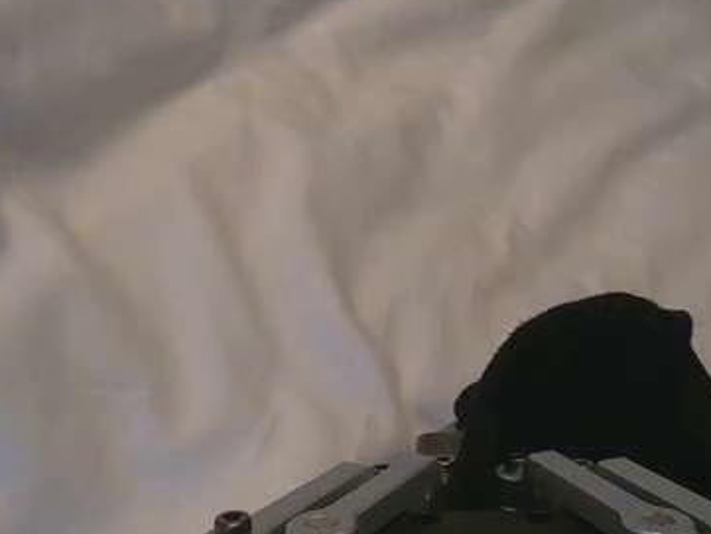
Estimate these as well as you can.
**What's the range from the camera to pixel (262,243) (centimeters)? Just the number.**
27.7

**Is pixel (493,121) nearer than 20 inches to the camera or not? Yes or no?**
yes

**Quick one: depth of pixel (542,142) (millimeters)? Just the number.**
436

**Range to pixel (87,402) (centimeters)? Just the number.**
21.0

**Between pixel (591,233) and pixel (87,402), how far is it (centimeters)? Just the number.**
27.7

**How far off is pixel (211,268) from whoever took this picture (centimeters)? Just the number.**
25.9

